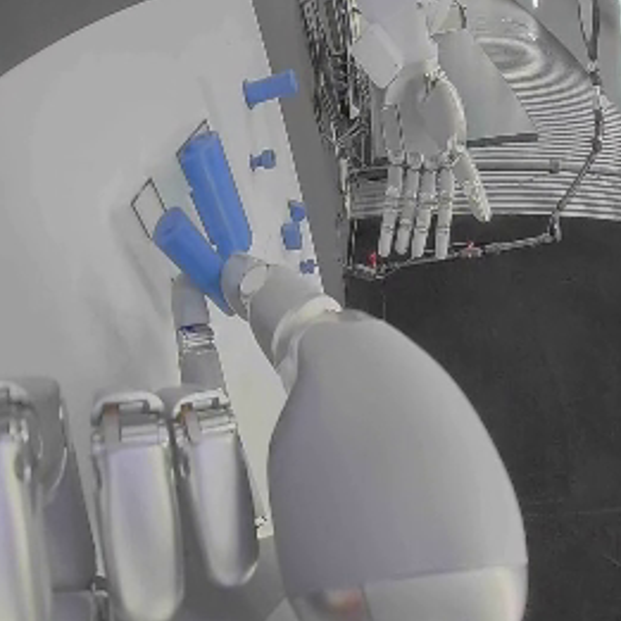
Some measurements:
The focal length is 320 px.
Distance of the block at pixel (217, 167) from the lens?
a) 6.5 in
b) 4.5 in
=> a
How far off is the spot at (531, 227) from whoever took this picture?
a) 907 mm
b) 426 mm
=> a
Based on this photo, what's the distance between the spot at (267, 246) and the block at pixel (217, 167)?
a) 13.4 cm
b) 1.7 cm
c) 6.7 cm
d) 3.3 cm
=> a
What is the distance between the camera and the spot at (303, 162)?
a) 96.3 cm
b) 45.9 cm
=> b
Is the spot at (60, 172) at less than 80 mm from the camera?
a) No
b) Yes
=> a
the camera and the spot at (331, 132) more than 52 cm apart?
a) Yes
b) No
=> a
